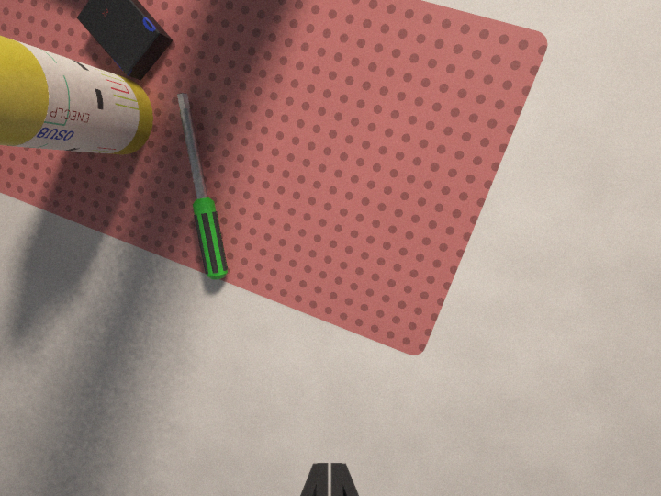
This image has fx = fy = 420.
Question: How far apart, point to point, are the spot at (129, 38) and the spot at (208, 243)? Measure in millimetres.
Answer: 140mm

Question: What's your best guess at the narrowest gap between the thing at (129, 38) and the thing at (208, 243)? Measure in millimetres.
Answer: 30mm

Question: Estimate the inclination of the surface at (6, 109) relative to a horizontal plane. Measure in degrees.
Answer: 65 deg

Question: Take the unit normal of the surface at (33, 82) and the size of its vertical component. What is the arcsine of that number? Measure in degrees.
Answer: 0 deg

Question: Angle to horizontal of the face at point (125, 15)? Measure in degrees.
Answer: 0 deg

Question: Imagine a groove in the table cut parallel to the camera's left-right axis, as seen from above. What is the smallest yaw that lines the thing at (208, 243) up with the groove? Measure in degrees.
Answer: 81 deg

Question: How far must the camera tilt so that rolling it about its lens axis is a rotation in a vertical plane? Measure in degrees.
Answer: 75 deg

